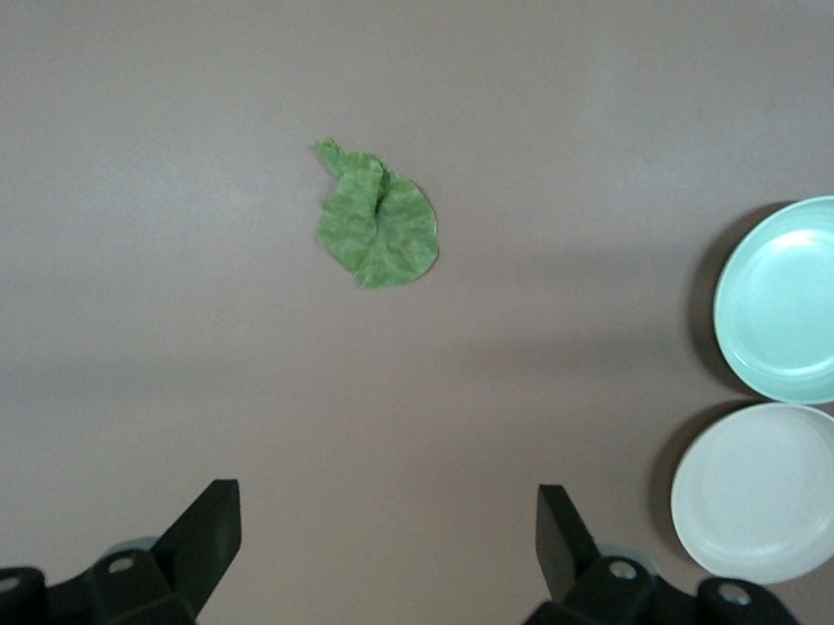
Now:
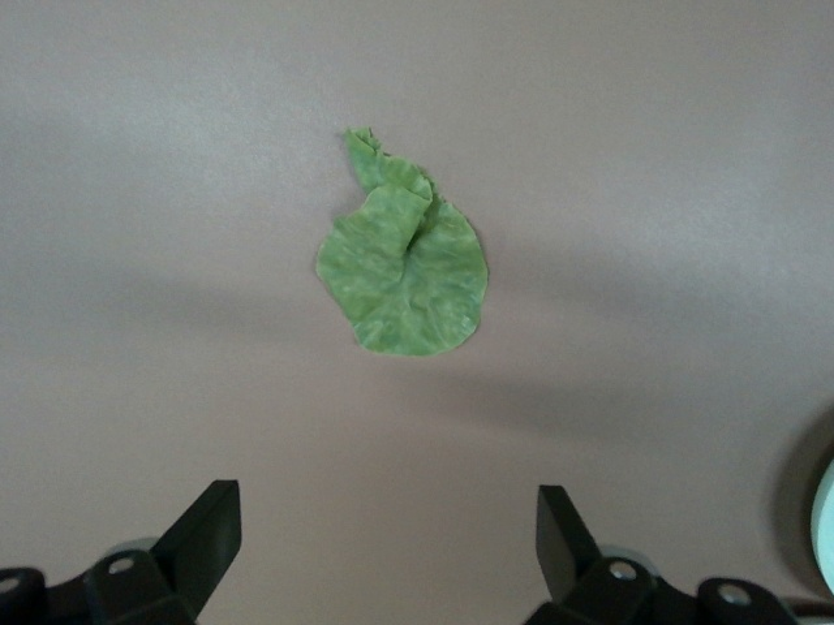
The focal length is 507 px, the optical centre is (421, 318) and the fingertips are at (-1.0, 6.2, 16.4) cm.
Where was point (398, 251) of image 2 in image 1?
[369, 213]
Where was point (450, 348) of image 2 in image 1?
[422, 272]
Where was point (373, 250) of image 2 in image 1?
[352, 217]
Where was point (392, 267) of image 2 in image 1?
[368, 225]
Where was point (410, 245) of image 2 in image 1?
[377, 208]
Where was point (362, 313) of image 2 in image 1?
[357, 263]
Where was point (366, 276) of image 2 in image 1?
[353, 236]
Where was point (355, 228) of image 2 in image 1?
[336, 205]
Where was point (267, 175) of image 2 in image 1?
[270, 186]
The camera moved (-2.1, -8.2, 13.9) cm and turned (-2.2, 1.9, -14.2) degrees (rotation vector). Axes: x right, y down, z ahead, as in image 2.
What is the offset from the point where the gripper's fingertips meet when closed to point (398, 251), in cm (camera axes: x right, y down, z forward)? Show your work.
In image 1: (369, 213)
Lens distortion: small
Corrected for the turn = (369, 213) rotated by (2.2, -1.9, 14.2) degrees = (382, 181)
Disparity in y = 181 - 251 = -70 px
Pixels from centre = 181 - 318 = -137 px
Depth = (focal length · move down - pixels from centre · move ahead) / disparity = (507 · (-8.2) - (-137) · 13.9) / (-70) = (-4157.4 - (-1904.3)) / (-70) = -2253.1 / (-70) = 32.2 cm
Right of the camera = (x - centre x) · depth / focal length = (398 - 421) · 32.2 / 507 = -1.5 cm
Down from the camera = (y - centre y) · depth / focal length = (251 - 318) · 32.2 / 507 = -4.3 cm
From the fingertips = (right, down, depth) - fingertips = (-1.5, -4.3, 32.2) - (-1.0, 6.2, 16.4) = (-0.5, -10.5, 15.8) cm
Between the fingers? no
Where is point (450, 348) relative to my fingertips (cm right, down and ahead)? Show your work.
In image 1: (422, 272)
Lens distortion: small
Corrected for the turn = (422, 272) rotated by (2.2, -1.9, 14.2) degrees = (419, 252)
Disparity in y = 252 - 348 = -96 px
Pixels from centre = 252 - 318 = -66 px
Depth = (focal length · move down - pixels from centre · move ahead) / disparity = (507 · (-8.2) - (-66) · 13.9) / (-96) = (-4157.4 - (-917.4)) / (-96) = -3240 / (-96) = 33.8 cm
Right of the camera = (x - centre x) · depth / focal length = (450 - 421) · 33.8 / 507 = 1.9 cm
Down from the camera = (y - centre y) · depth / focal length = (348 - 318) · 33.8 / 507 = 2.0 cm
From the fingertips = (right, down, depth) - fingertips = (1.9, 2.0, 33.8) - (-1.0, 6.2, 16.4) = (2.9, -4.2, 17.4) cm
Between the fingers? no
